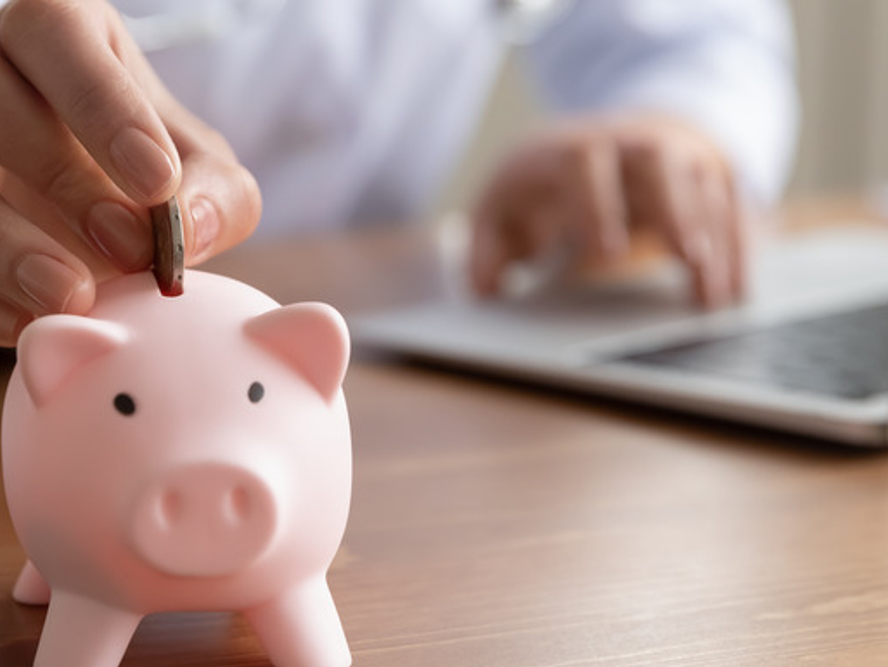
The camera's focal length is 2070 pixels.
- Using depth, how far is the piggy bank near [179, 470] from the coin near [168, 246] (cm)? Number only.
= 6.1
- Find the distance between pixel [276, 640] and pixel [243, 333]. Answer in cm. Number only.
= 7.4
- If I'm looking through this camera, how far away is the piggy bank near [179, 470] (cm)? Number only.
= 47.3
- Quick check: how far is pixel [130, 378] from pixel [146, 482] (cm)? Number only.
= 2.5
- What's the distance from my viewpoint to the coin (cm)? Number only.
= 50.2
